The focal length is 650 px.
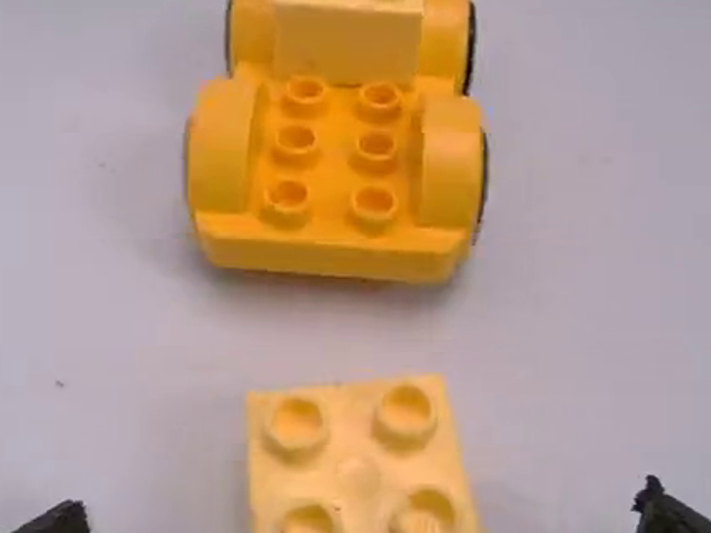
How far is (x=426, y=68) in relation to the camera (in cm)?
15.1

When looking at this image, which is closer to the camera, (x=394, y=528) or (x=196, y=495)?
(x=394, y=528)

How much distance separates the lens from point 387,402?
9.7cm

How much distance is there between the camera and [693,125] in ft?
0.59

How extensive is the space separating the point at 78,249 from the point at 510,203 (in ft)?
0.33

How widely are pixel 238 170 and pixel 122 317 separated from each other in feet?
0.13

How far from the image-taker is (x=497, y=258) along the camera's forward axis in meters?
0.15

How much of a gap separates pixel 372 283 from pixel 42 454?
72mm

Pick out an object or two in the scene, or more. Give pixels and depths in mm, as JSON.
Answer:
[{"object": "lighter yellow block", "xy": [348, 19], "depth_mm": 139}]

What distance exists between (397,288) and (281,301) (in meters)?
0.03

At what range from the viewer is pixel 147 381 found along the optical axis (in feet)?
0.41

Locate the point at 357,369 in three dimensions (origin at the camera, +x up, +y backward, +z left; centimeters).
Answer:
(-2.0, -12.8, -0.1)

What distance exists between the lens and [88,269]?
14.0 centimetres

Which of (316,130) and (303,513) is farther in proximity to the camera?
(316,130)

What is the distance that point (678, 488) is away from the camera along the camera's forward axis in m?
0.12

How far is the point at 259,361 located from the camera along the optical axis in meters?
0.13

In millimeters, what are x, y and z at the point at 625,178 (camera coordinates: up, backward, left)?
(22, -166, -69)

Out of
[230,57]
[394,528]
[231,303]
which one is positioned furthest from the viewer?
[230,57]
